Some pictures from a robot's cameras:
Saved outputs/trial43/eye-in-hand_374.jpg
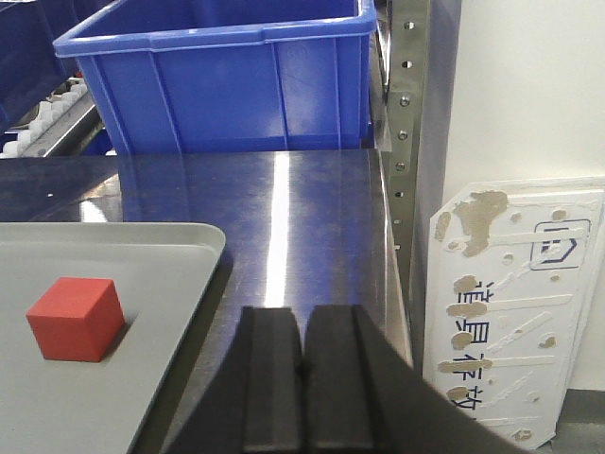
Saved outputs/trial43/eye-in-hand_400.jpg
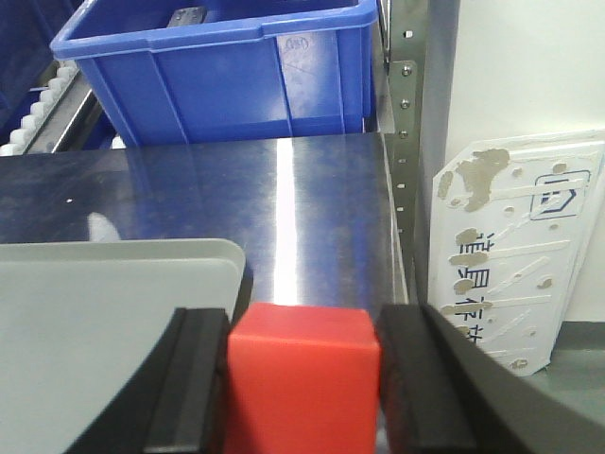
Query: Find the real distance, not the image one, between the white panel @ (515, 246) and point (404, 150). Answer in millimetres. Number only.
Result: 350
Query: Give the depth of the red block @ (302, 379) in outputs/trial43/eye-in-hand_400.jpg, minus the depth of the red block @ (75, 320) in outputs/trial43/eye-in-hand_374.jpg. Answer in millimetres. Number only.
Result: -160
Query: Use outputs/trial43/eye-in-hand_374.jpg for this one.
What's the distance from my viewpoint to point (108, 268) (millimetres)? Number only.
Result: 369
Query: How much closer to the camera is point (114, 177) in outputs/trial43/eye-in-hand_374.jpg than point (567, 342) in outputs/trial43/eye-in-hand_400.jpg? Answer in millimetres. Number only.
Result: 630
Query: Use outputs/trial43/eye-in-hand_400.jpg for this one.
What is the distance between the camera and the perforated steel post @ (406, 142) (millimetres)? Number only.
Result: 729
